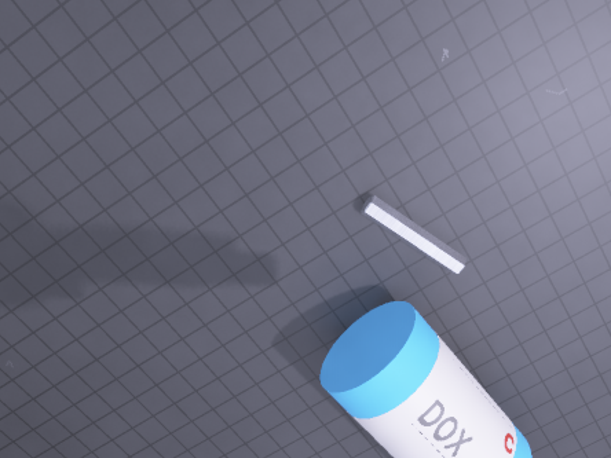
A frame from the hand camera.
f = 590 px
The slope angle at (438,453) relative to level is 3 deg.
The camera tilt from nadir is 20 deg.
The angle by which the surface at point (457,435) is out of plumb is 68 deg.
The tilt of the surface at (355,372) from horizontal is 90 deg.
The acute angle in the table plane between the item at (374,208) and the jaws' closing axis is 38 deg.
